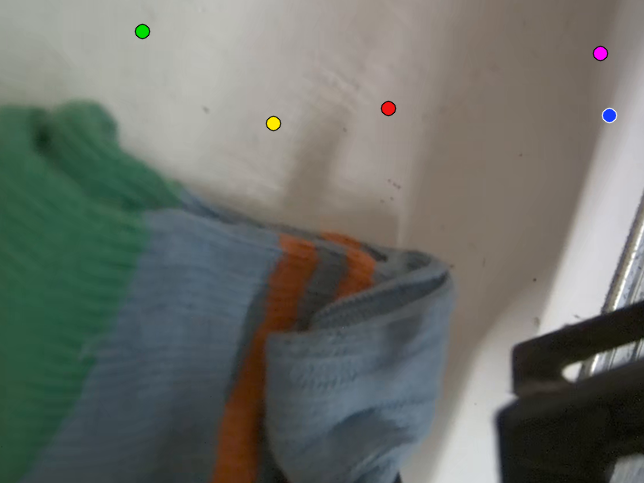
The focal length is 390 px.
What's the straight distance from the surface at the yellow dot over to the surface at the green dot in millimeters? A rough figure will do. 25 millimeters.
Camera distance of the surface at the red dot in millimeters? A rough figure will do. 92 millimeters.
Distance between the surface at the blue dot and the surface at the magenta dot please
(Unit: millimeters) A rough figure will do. 23 millimeters.
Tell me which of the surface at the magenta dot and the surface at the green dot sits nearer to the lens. The surface at the green dot.
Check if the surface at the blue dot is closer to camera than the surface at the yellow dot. No.
